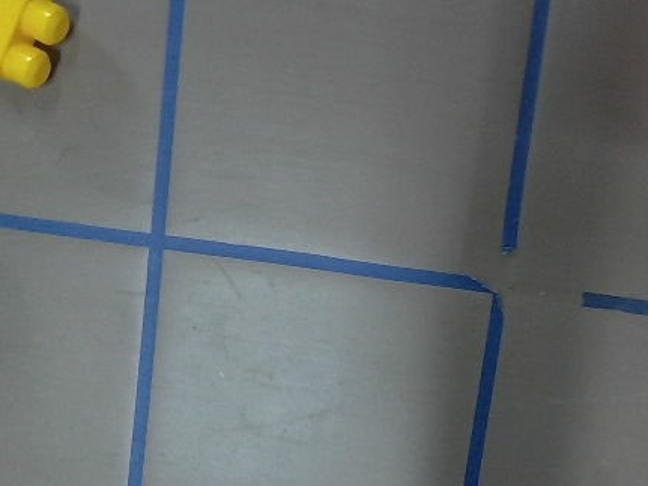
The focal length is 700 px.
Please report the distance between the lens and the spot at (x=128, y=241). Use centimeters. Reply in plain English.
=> The distance between the lens and the spot at (x=128, y=241) is 49.4 cm.
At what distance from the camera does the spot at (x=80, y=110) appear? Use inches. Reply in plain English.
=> The spot at (x=80, y=110) is at a depth of 19.2 in.
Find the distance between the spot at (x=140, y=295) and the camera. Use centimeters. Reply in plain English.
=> The camera is separated from the spot at (x=140, y=295) by 49.7 cm.
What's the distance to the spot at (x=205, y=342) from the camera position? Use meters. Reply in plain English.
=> Relative to the camera, the spot at (x=205, y=342) sits at a depth of 0.496 m.
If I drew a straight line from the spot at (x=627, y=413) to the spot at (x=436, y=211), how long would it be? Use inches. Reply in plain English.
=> Measured in 3D, the distance from the spot at (x=627, y=413) to the spot at (x=436, y=211) is 7.6 in.
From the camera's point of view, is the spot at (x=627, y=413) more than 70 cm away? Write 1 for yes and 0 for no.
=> 0
